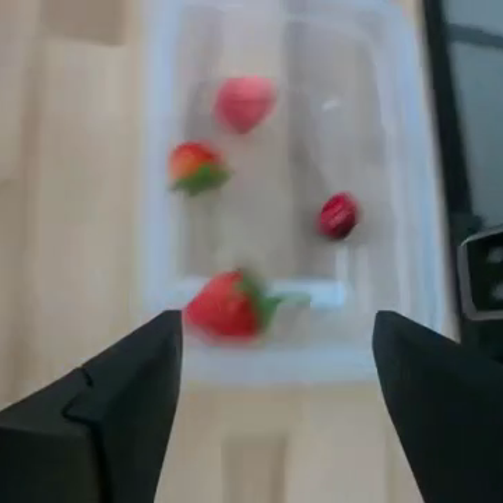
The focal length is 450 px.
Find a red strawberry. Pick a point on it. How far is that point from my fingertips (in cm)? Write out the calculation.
Where the fingertips would meet: pixel (288, 334), depth ≈ 11.0 cm
Red strawberry: pixel (337, 218), depth ≈ 22.5 cm
Ahead = object depth − fingertip depth = 22.5 − 11.0 = 11.5 cm
Right of the fingertips ≈ 3.5 cm
Down from the fingertips ≈ -3.7 cm
Distance = √(ahead² + right² + down²) = √(11.5² + 3.5² + (-3.7)²) = 12.6 cm
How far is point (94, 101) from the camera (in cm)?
21.9
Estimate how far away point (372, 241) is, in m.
0.243
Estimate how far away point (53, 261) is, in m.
0.199
